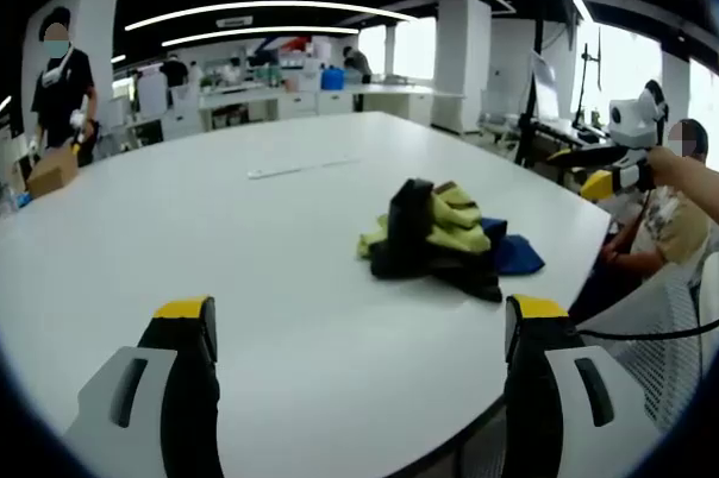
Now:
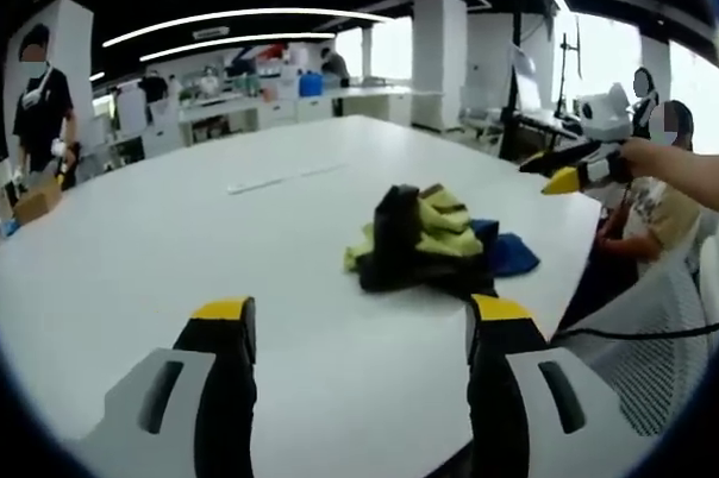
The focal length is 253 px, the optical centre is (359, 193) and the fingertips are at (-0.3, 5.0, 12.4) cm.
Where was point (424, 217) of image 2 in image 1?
[437, 211]
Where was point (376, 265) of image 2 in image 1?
[388, 254]
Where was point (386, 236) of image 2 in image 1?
[399, 226]
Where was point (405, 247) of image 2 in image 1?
[416, 239]
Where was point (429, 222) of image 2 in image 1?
[441, 216]
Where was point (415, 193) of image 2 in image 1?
[429, 188]
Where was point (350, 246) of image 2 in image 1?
[364, 234]
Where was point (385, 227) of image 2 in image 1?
[398, 218]
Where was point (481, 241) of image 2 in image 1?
[489, 238]
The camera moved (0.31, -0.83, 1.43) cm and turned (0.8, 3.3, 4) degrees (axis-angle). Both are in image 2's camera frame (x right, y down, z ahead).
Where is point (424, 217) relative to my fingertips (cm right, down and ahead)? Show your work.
Match in image 1: (437, 211)
Lens distortion: small
Without the rotation = (437, 211) rotated by (-0.8, -3.3, -4) degrees = (423, 209)
Disparity in y = 209 - 217 = -8 px, too small to triangulate
Depth: about 29.6 cm
Right of the camera: about 7.8 cm
Down from the camera: about 2.8 cm
From the fingertips = (right, down, depth) - fingertips = (7.8, 2.8, 29.6) - (-0.3, 5.0, 12.4) = (8.1, -2.2, 17.2) cm
If I closed now, would that point be between the fingertips? no
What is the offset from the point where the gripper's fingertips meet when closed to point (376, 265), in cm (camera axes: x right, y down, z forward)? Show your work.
Match in image 1: (388, 254)
Lens distortion: small
Without the rotation = (388, 254) rotated by (-0.8, -3.3, -4) degrees = (378, 256)
Disparity in y = 256 - 265 = -9 px, too small to triangulate
Depth: about 28.7 cm
Right of the camera: about 2.0 cm
Down from the camera: about 8.4 cm
From the fingertips = (right, down, depth) - fingertips = (2.0, 8.4, 28.7) - (-0.3, 5.0, 12.4) = (2.3, 3.4, 16.3) cm
If I closed now, would that point be between the fingertips? no
